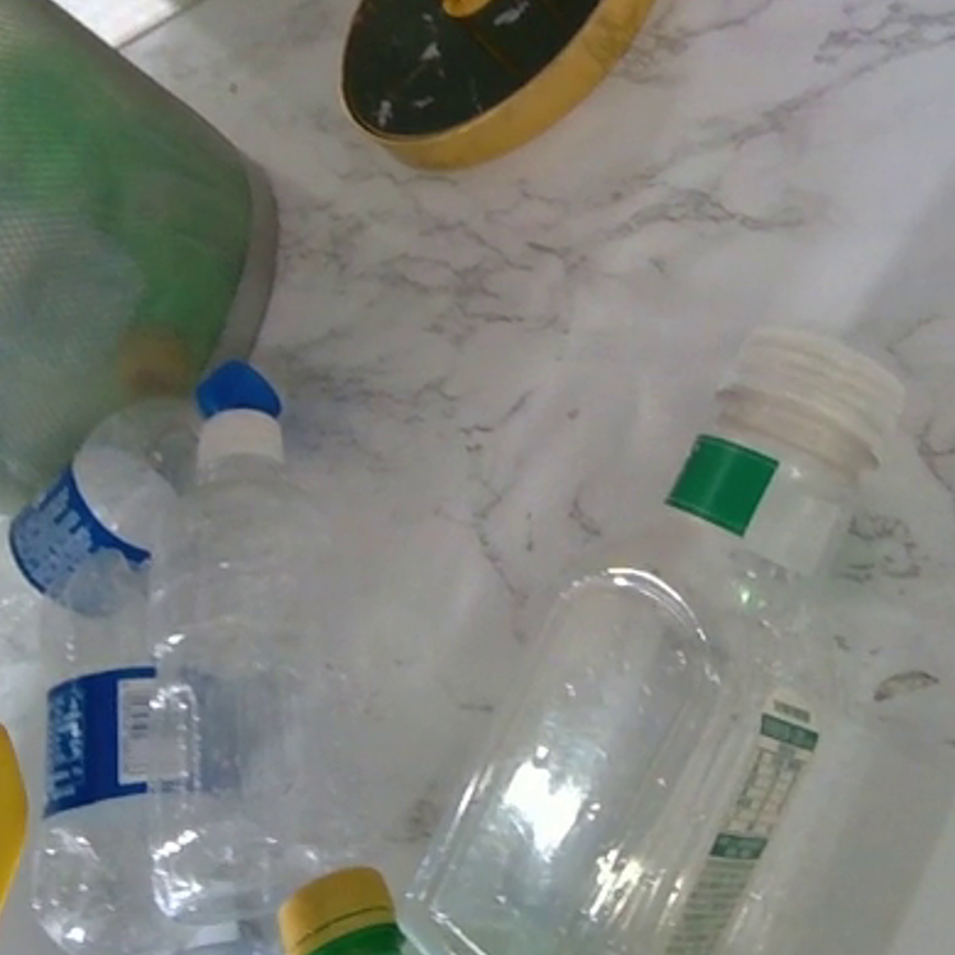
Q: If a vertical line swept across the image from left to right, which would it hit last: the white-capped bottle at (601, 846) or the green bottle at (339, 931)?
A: the white-capped bottle
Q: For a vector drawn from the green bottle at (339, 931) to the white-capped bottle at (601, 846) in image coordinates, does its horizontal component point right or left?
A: right
